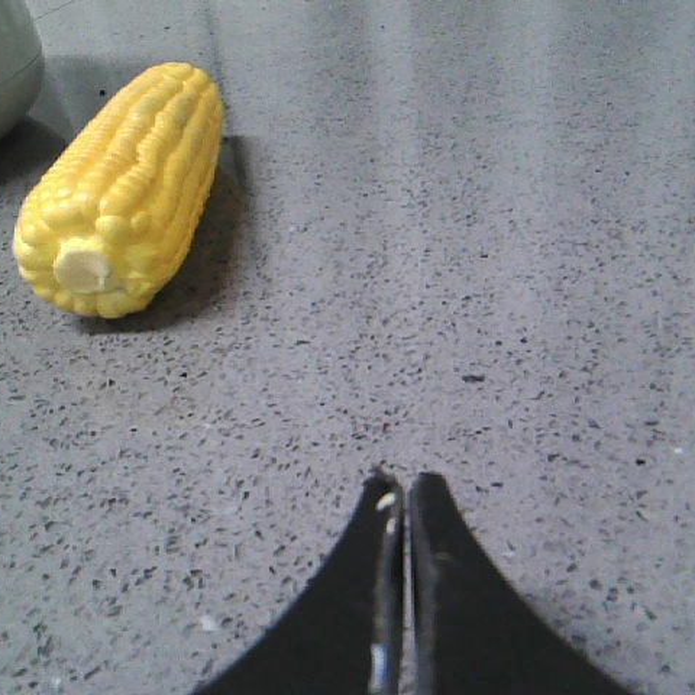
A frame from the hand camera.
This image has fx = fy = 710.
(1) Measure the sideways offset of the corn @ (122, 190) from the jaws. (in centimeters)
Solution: 8.1 cm to the left
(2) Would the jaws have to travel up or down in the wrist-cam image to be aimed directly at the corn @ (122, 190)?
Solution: up
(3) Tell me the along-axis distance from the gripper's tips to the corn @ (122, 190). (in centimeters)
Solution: roughly 11.4 cm
